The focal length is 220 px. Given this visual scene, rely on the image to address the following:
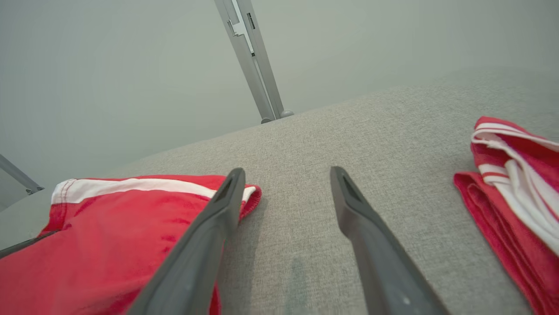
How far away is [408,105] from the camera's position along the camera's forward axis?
269 millimetres

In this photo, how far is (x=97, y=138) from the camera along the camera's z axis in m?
0.689

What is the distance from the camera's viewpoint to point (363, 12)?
0.492 meters

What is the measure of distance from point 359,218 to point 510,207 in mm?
116

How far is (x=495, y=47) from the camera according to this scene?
518mm

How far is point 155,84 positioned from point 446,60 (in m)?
0.776

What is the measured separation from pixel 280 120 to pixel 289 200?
194mm

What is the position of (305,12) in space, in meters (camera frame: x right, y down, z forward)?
(0.060, -0.335, 0.496)

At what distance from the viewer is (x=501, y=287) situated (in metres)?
0.109

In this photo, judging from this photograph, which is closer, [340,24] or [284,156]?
[284,156]

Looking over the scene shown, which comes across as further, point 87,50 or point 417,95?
point 87,50

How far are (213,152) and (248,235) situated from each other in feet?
0.568

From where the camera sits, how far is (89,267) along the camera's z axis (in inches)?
6.65

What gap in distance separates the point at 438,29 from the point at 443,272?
0.608 metres

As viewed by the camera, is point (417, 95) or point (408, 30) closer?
point (417, 95)

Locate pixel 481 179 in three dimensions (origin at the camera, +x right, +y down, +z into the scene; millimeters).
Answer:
(136, 15, 141)

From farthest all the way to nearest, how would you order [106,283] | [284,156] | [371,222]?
[284,156] > [106,283] > [371,222]

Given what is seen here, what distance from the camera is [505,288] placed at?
10.8 centimetres

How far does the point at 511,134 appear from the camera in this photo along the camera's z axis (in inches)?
5.05

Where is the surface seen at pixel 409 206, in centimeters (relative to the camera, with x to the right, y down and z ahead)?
(9.7, 3.7, 15.8)

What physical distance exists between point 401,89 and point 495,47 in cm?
45.0

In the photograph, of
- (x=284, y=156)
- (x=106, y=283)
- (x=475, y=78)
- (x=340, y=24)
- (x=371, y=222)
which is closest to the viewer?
(x=371, y=222)

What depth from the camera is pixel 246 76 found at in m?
0.585
